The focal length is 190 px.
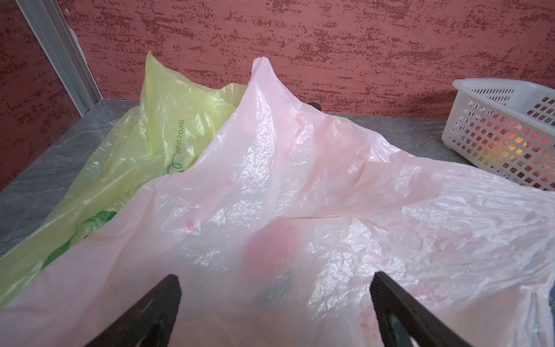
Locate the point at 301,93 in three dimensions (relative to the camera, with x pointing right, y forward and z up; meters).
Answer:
(0.059, 0.436, 0.165)

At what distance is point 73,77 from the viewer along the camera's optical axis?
1.125 ft

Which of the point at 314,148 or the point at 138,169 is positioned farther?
the point at 314,148

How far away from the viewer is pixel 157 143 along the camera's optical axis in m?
0.164

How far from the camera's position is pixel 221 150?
0.559ft

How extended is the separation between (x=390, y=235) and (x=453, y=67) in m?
0.487

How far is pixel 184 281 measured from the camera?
152 mm

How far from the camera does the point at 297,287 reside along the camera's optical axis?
0.159 m

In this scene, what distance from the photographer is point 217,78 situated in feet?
1.301

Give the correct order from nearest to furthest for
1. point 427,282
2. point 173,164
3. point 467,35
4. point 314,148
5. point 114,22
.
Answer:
point 427,282, point 173,164, point 314,148, point 114,22, point 467,35

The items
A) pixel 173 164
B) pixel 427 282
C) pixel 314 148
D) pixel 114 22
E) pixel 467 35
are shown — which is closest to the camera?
pixel 427 282

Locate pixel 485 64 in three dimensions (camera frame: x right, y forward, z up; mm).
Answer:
(470, 435, 225)

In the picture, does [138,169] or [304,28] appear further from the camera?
[304,28]

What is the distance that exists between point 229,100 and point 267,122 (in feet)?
0.198

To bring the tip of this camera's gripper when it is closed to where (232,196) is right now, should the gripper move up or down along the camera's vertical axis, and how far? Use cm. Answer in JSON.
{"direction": "up", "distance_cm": 2.9}

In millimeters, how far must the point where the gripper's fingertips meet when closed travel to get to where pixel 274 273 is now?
78

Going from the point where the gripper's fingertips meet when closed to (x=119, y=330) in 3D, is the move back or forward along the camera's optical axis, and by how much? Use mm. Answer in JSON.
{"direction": "back", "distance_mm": 32}

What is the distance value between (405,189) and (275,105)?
0.132 m

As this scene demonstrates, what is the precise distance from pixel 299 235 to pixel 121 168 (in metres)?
0.159

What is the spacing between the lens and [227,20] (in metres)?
0.335

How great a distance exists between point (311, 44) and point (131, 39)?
0.321 metres

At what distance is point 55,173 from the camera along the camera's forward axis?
24.1 centimetres

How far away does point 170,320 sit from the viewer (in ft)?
0.286

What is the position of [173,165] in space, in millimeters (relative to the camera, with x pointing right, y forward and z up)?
(-90, 174, 6)

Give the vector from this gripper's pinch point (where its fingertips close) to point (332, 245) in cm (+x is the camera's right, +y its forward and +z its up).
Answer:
(4.9, 7.2, -0.9)

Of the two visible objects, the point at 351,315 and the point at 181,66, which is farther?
the point at 181,66

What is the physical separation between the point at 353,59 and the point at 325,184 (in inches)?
12.90
